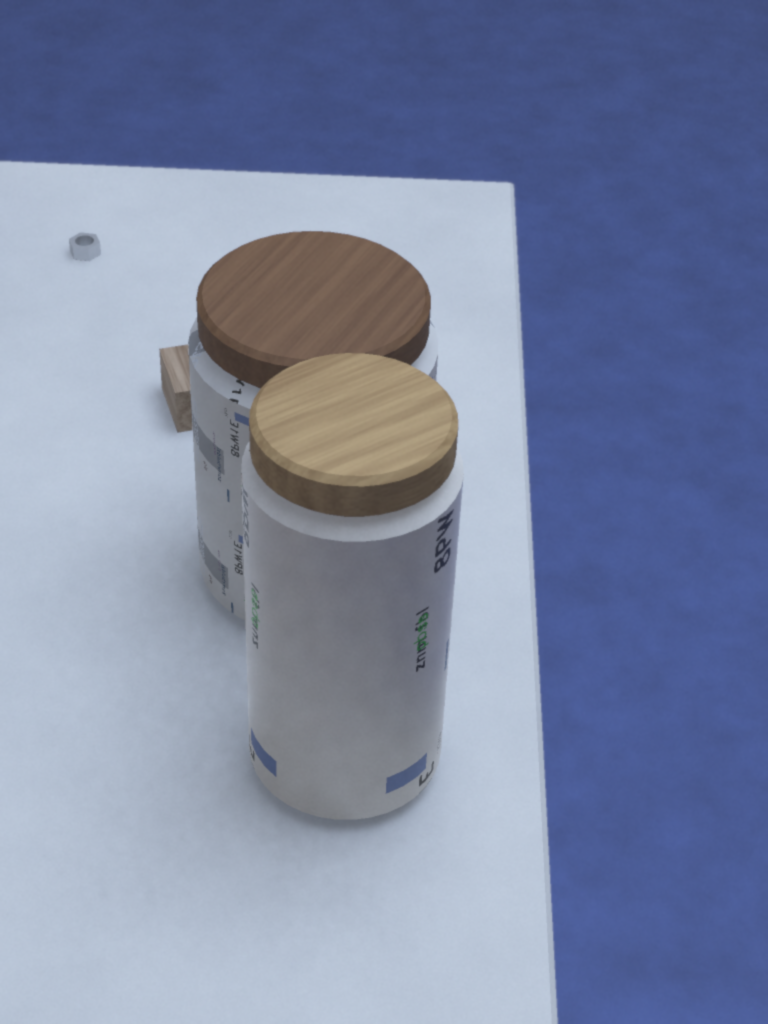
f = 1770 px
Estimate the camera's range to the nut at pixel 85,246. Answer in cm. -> 80.8 cm
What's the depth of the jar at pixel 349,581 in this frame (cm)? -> 49.8 cm
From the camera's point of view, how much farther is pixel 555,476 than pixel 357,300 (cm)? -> 133.5 cm
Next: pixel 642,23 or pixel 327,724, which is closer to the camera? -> pixel 327,724
